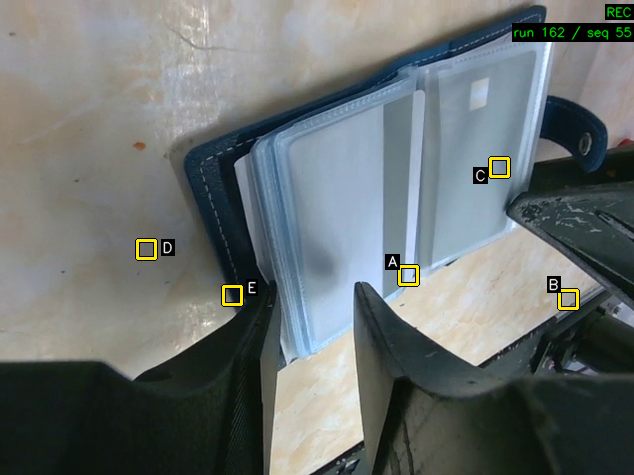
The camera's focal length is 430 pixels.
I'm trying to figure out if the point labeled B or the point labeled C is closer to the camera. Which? The point labeled C.
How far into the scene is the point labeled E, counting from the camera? 5.7 inches.
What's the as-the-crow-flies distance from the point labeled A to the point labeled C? 2.4 inches.
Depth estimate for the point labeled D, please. 4.7 inches.
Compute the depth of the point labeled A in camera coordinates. 7.3 inches.
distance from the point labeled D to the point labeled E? 1.4 inches.
